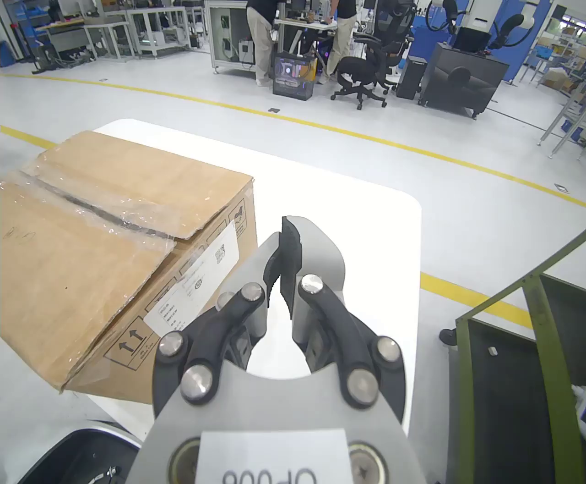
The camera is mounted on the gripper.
Tell me if pixel (322, 144) is nearer to the camera than 4.2 m.

yes

Tell me if the white label at (197, 279) is nearer to the camera than 0.1 m.

no

Tell me if pixel (410, 144) is nearer to the camera than 1 m.

no

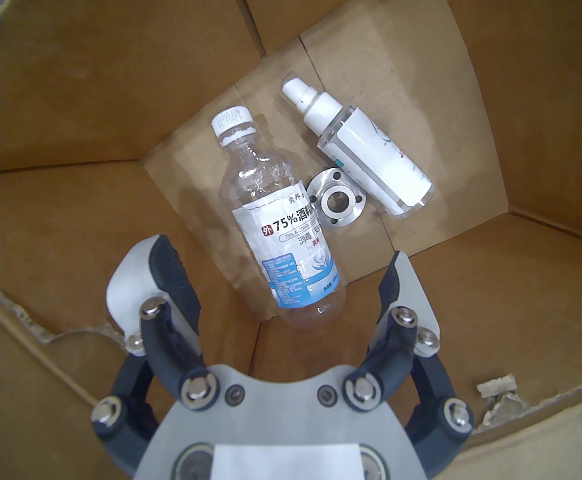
Tell me if pixel (347, 307) is nearer to the camera than 0.41 m.

yes

Tell me if the white spray bottle at (364, 155) is nearer to the camera than 0.1 m.

no

Tell me if pixel (192, 109) is nearer to the camera than 0.11 m.

no

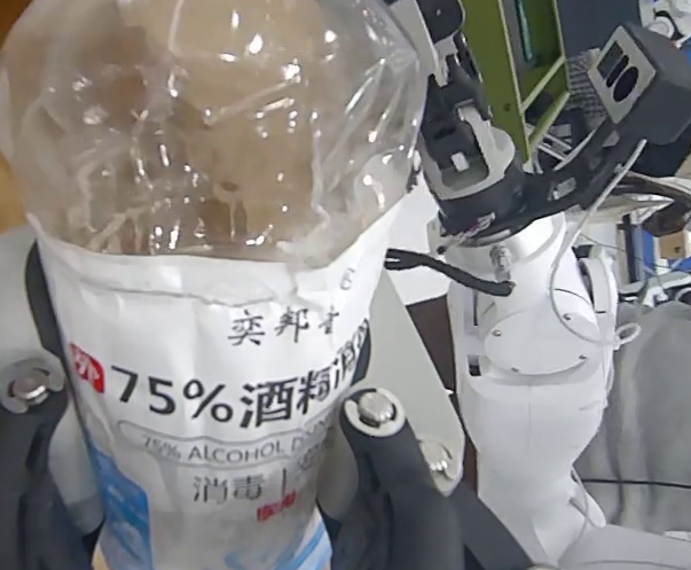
Tell me if the bottle at (206, 123) is nearer to the camera than 0.04 m.

no

Tell me if pixel (328, 432) is nearer to the camera than 0.05 m.

no

Tell me if pixel (566, 210) is nearer to the camera than 0.9 m.

yes

